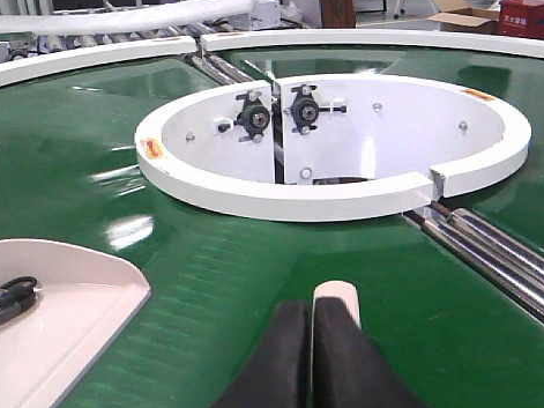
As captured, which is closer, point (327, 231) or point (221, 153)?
point (327, 231)

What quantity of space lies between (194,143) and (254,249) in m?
0.441

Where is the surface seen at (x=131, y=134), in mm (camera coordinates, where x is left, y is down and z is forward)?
(246, -122, 1018)

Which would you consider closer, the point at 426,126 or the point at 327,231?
the point at 327,231

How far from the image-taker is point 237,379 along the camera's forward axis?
84 millimetres

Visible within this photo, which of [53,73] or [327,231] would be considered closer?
[327,231]

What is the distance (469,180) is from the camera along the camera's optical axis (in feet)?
2.438

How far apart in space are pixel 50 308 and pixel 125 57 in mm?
1058

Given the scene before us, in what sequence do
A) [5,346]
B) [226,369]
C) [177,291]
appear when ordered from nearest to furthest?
[226,369] → [5,346] → [177,291]

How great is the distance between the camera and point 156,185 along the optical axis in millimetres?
798

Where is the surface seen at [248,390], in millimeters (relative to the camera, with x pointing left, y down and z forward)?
(3, 27, 82)

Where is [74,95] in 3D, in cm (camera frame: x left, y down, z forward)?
(41.8, -23.2, 124.4)

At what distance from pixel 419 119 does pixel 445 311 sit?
0.667m

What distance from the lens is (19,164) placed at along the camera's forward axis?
0.908 meters

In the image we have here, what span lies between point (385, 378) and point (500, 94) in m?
1.230

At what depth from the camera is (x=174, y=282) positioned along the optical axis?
0.604 metres

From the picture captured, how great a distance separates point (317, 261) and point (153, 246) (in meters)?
0.193

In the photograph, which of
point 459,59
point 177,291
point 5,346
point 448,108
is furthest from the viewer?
point 459,59

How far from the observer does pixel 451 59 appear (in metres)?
1.480

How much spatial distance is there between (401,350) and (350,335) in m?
0.421

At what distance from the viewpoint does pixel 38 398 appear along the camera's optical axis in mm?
468

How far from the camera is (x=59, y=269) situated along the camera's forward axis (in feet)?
1.961

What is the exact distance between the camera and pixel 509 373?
0.465 meters
